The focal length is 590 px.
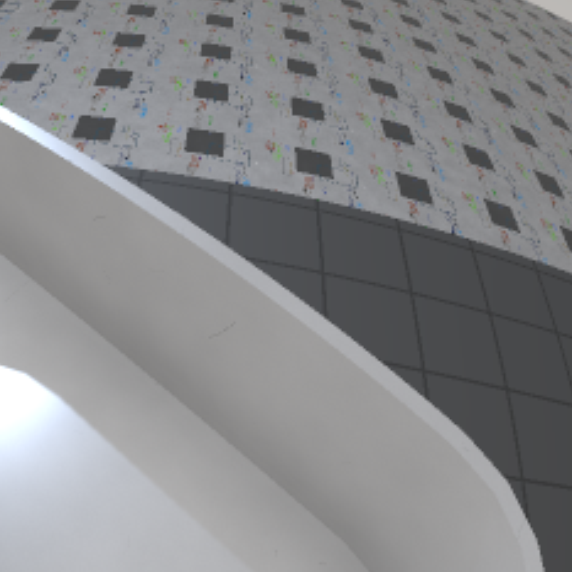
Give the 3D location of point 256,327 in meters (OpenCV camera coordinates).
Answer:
(-0.009, 0.012, 0.172)

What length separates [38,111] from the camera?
1.556 m

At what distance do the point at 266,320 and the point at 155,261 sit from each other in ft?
0.139

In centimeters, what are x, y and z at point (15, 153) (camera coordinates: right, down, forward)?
(-9.3, -5.2, 19.7)

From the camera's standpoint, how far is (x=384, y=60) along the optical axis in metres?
2.324

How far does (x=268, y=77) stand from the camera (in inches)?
77.04

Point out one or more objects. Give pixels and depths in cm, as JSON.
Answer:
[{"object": "bin", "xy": [94, 521], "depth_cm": 18.3}]

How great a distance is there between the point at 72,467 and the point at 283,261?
0.147 m

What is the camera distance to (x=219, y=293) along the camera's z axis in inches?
6.85

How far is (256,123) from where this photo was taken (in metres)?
1.729

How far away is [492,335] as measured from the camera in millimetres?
305

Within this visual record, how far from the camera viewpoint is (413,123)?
78.67 inches

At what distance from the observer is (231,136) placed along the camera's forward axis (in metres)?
1.654
